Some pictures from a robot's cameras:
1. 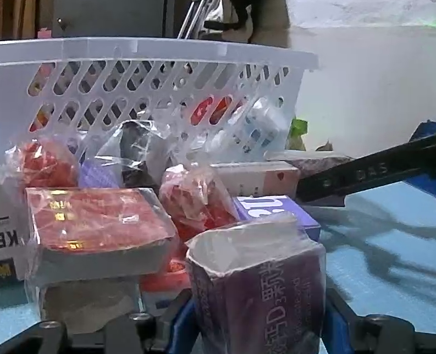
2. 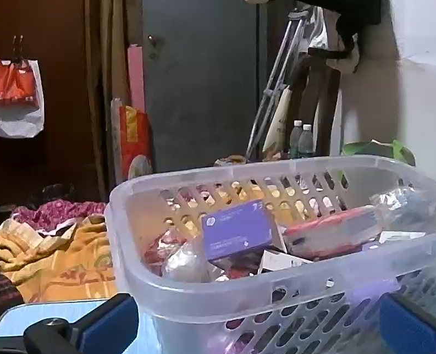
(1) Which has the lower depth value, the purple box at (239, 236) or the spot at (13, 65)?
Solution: purple box at (239, 236)
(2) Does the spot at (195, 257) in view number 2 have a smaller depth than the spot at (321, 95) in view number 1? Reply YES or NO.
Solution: YES
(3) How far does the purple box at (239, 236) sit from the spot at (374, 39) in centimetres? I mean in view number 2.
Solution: 123.8
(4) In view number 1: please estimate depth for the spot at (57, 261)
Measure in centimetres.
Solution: 14.1
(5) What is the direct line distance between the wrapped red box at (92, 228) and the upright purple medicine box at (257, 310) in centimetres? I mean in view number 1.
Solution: 7.1
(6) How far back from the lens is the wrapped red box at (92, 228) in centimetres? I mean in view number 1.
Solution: 15.2
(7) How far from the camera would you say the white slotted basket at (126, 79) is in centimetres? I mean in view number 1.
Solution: 25.9
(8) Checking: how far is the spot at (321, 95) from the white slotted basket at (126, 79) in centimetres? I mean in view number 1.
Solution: 100.6
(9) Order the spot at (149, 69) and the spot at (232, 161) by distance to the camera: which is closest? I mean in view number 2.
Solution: spot at (232, 161)
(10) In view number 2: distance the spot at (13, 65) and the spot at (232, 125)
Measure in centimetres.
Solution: 146.2
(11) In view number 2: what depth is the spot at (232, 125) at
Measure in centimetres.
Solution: 274.5
